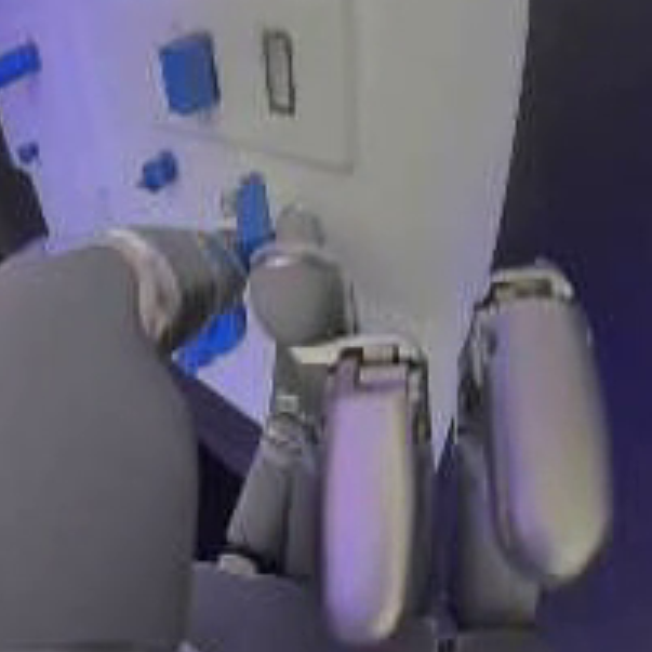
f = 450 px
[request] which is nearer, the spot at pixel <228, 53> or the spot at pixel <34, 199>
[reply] Should be the spot at pixel <228, 53>.
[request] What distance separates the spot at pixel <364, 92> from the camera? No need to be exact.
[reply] Roughly 14 cm.
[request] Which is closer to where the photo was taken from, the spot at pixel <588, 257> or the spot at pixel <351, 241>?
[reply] The spot at pixel <588, 257> is closest.
